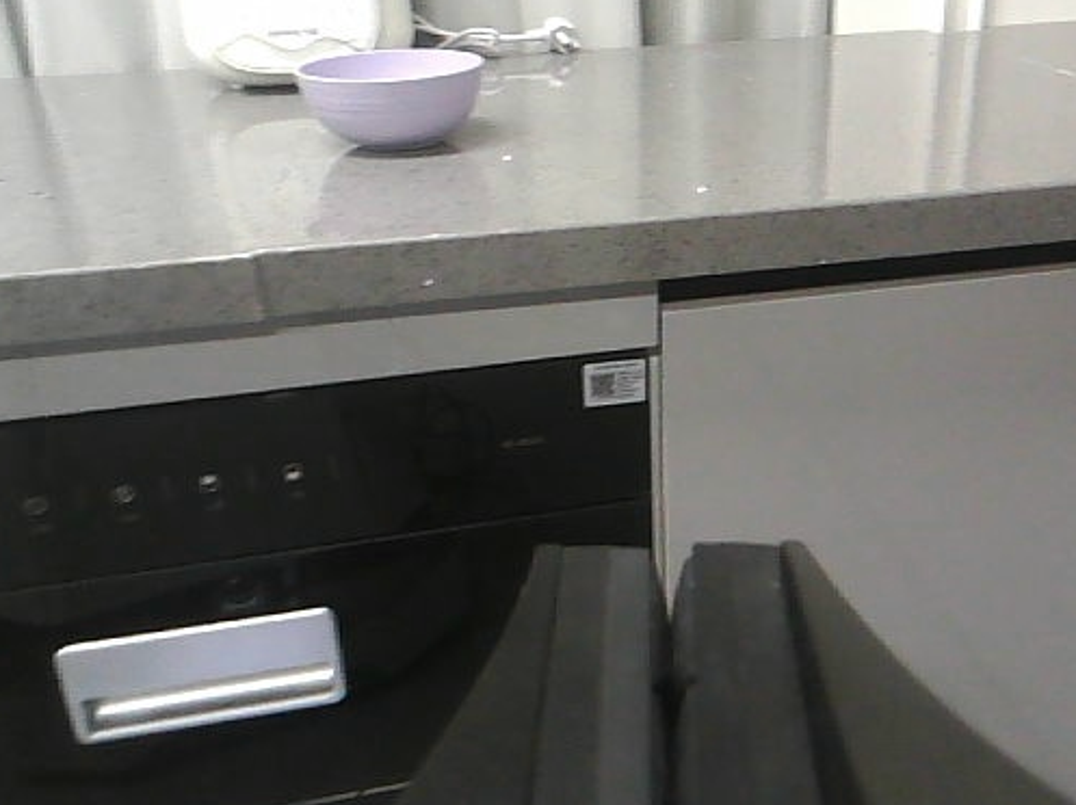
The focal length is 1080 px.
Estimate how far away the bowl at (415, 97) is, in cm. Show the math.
Physical size ≈ 11.6 cm
Edges: (307, 103), (476, 95)
Apparent size = √((476 − 307)² + (103 − 95)²) = 169 px
Depth = focal length × physical size / apparent size = 1080 × 11.6 / 169 = 74.1 cm
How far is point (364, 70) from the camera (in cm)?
83.9
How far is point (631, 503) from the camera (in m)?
0.716
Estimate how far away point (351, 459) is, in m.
0.664
